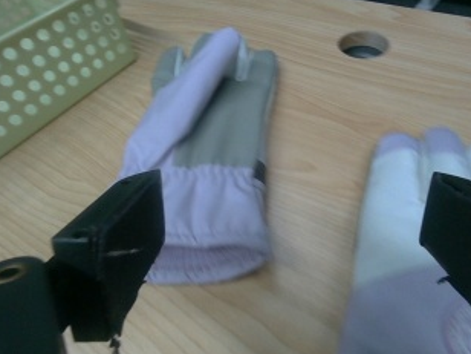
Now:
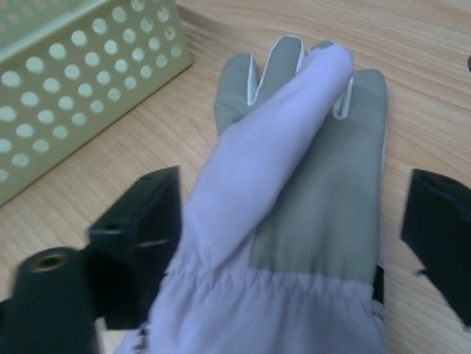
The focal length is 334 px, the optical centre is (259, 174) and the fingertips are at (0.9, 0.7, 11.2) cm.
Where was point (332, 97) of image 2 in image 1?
[225, 60]
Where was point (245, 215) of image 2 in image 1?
[168, 137]
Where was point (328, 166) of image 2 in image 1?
[228, 107]
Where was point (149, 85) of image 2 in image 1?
[101, 74]
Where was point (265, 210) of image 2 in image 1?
[182, 133]
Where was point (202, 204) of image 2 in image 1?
[140, 136]
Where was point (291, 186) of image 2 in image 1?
[202, 121]
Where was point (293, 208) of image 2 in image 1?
[203, 133]
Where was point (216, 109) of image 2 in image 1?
[152, 84]
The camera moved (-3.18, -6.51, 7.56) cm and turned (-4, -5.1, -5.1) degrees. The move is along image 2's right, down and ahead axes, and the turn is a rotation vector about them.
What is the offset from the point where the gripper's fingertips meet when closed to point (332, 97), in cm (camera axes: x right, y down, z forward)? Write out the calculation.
Match in image 1: (225, 60)
Lens distortion: small
Corrected for the turn = (225, 60) rotated by (4, 5.1, 5.1) degrees = (266, 32)
Disparity in x = 266 - 332 = -66 px
Pixels from centre = 266 - 259 = 7 px
Depth = (focal length × move right - pixels from centre × move ahead) / disparity = (334 × (-3.18) - 7 × 7.56) / (-66) = (-1062.12 - 52.92) / (-66) = -1115.04 / (-66) = 16.9 cm
Right of the camera = (x - centre x) × depth / focal length = (332 - 259) × 16.9 / 334 = 3.7 cm
Down from the camera = (y - centre y) × depth / focal length = (97 - 174) × 16.9 / 334 = -3.9 cm
From the fingertips = (right, down, depth) - fingertips = (3.7, -3.9, 16.9) - (0.9, 0.7, 11.2) = (2.8, -4.6, 5.7) cm
Between the fingers? no
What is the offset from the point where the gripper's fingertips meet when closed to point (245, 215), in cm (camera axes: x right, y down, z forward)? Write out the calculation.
Match in image 1: (168, 137)
Lens distortion: small
Corrected for the turn = (168, 137) rotated by (4, 5.1, 5.1) degrees = (203, 108)
Disparity in y = 108 - 215 = -107 px
Pixels from centre = 108 - 174 = -66 px
Depth = (focal length × move down - pixels from centre × move ahead) / disparity = (334 × (-6.51) - (-66) × 7.56) / (-107) = (-2174.34 - (-498.96)) / (-107) = -1675.38 / (-107) = 15.7 cm
Right of the camera = (x - centre x) × depth / focal length = (245 - 259) × 15.7 / 334 = -0.7 cm
Down from the camera = (y - centre y) × depth / focal length = (215 - 174) × 15.7 / 334 = 1.9 cm
From the fingertips = (right, down, depth) - fingertips = (-0.7, 1.9, 15.7) - (0.9, 0.7, 11.2) = (-1.6, 1.2, 4.5) cm
Between the fingers? no
